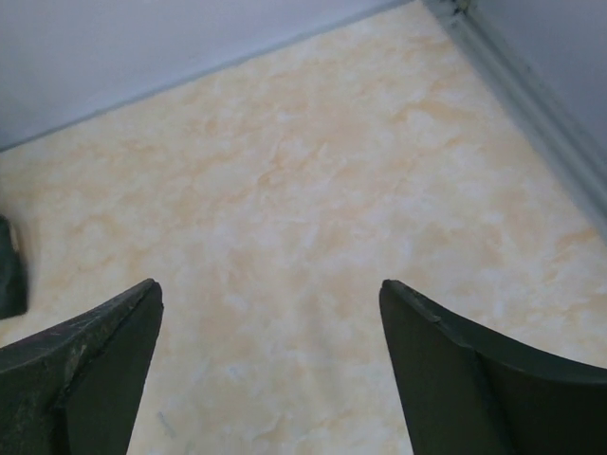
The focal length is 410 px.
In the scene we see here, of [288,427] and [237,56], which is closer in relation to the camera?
[288,427]

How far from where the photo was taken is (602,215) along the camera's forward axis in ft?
1.114

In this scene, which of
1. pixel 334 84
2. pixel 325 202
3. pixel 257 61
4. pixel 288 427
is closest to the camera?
pixel 288 427

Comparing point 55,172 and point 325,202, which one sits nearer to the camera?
point 325,202

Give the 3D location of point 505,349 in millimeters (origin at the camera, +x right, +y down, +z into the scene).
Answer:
(41, 25, 85)

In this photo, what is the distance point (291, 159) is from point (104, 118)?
0.251 m

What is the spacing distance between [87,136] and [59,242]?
142mm

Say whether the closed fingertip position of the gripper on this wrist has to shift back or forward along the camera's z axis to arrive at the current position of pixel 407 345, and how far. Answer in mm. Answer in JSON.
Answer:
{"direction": "back", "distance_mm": 28}

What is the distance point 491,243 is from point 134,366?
306 millimetres

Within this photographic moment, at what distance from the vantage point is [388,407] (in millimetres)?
297

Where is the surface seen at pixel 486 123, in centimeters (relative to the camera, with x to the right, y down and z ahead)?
(17.4, -9.9, 39.8)

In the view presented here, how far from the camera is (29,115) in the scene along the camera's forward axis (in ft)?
1.608

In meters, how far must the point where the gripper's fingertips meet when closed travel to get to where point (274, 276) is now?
0.212

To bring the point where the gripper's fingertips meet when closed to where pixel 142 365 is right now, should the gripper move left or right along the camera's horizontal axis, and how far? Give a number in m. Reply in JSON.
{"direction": "left", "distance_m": 0.039}

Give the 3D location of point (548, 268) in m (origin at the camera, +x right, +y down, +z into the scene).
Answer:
(0.191, 0.032, 0.326)

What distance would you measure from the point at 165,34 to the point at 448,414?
1.619 feet

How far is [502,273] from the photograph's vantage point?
0.330 metres

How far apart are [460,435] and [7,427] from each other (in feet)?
0.279

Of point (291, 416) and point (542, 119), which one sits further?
point (542, 119)

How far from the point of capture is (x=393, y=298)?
13.4cm

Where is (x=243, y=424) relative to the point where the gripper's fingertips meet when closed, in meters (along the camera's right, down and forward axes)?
(-0.034, 0.127, 0.158)

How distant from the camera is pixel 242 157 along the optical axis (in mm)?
426

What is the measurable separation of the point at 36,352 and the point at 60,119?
51.6 centimetres

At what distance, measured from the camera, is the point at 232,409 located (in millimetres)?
312

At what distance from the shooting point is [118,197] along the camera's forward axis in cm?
42.8

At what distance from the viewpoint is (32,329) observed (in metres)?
0.371

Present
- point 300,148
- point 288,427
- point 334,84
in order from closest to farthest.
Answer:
1. point 288,427
2. point 300,148
3. point 334,84
